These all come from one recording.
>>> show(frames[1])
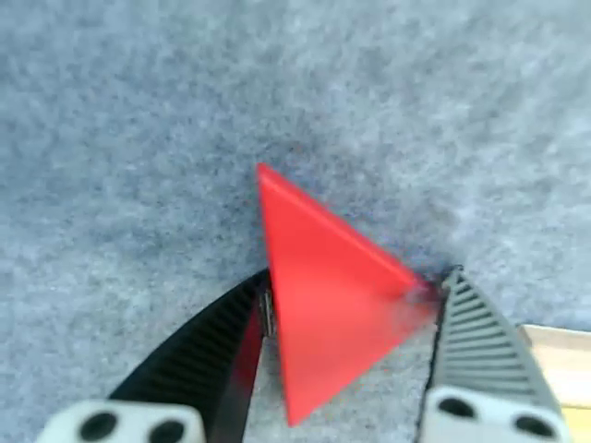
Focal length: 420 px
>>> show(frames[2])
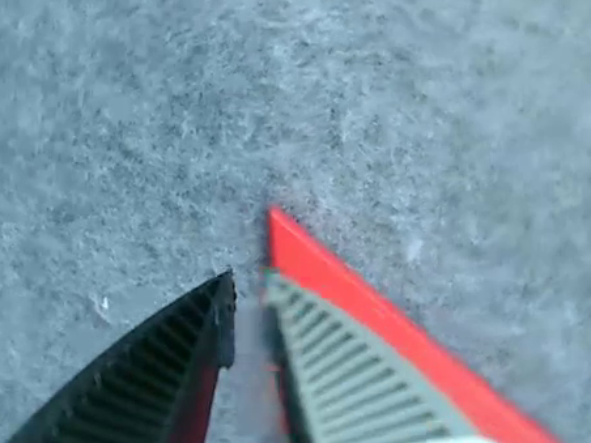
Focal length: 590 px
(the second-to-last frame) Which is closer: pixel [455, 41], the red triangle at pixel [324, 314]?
pixel [455, 41]
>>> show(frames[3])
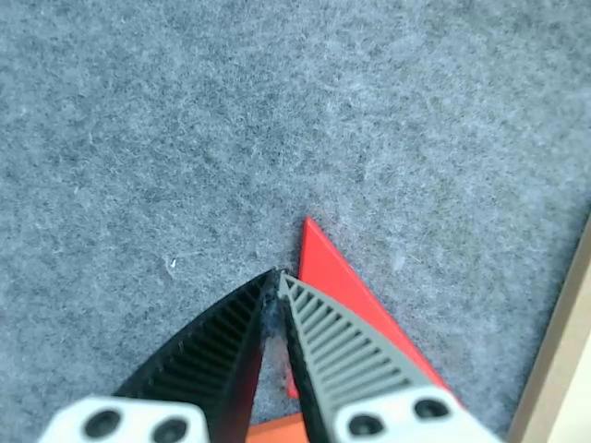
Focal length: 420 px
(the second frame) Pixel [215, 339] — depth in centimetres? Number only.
12.1
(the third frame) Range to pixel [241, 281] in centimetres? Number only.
15.6
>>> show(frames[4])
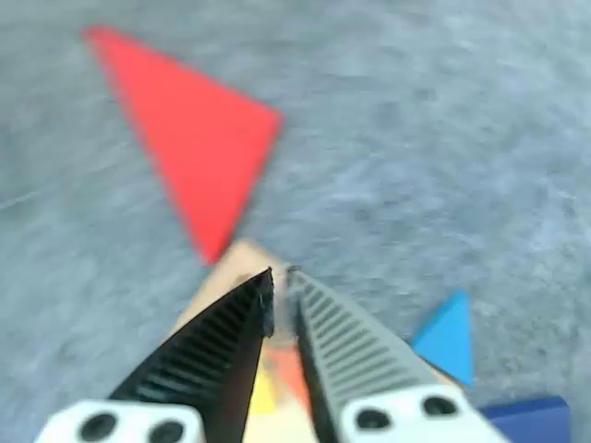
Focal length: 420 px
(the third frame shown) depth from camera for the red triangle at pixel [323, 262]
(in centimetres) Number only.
14.6
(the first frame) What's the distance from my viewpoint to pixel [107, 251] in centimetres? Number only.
10.8
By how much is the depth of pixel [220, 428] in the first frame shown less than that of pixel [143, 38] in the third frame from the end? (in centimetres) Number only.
7.0
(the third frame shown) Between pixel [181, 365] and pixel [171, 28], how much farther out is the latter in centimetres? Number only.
5.6
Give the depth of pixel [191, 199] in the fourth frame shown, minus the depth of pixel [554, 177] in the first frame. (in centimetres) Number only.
7.5
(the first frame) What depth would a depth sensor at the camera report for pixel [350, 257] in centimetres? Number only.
10.6
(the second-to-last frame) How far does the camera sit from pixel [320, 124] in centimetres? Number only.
15.1
